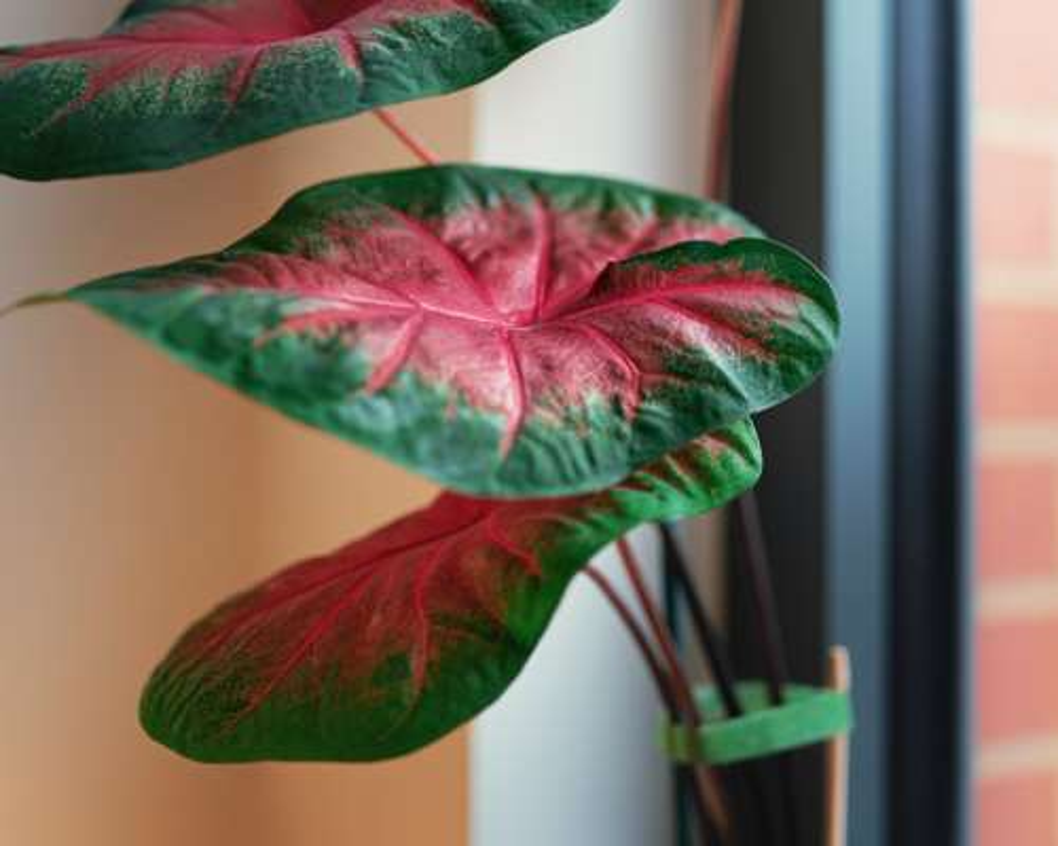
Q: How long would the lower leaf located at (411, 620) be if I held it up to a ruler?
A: In the real world, the longest dimension of the lower leaf located at (411, 620) is about 19.3 cm.
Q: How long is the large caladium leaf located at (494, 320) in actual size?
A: Judging from the image, the large caladium leaf located at (494, 320) is about 21.2 cm long.
